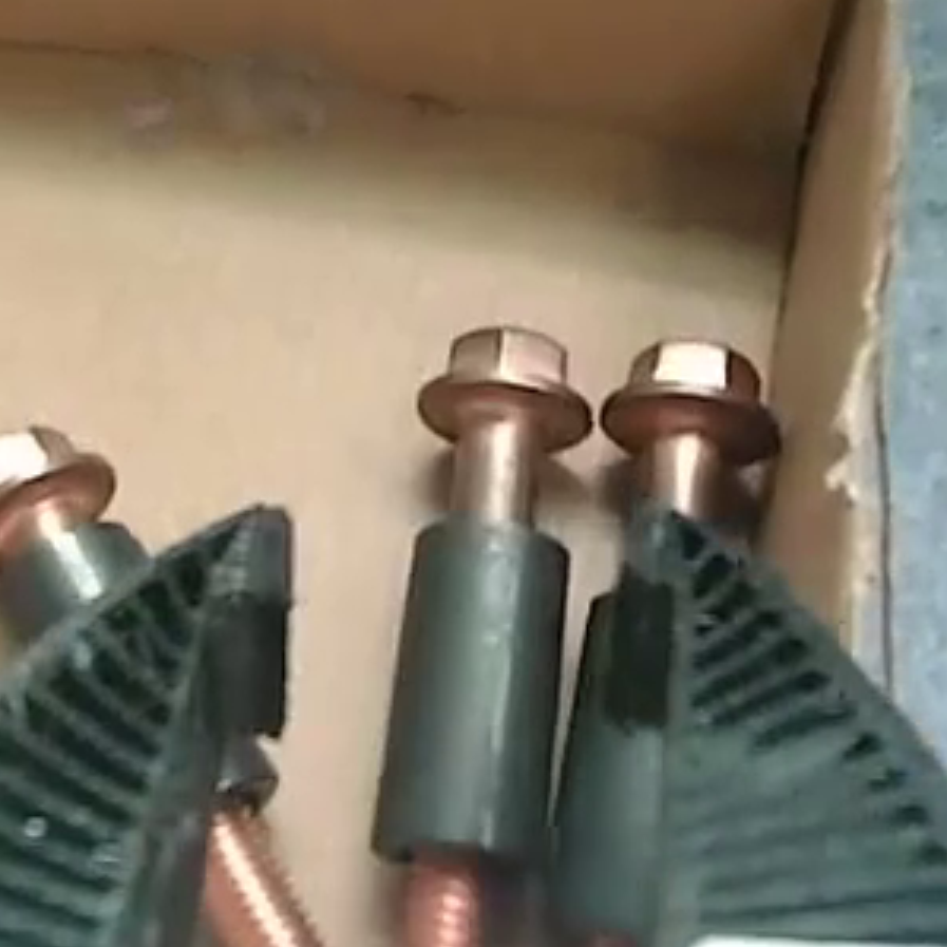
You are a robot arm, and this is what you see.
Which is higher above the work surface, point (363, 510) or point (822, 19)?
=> point (822, 19)
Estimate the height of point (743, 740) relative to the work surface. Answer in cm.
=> 6.6
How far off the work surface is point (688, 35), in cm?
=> 2.3
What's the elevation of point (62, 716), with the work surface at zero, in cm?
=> 6.8
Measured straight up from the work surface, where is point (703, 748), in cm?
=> 6.6
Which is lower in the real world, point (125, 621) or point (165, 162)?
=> point (165, 162)
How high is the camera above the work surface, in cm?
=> 16.3
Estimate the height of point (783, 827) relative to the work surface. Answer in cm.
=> 7.1
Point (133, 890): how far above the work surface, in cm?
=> 7.3
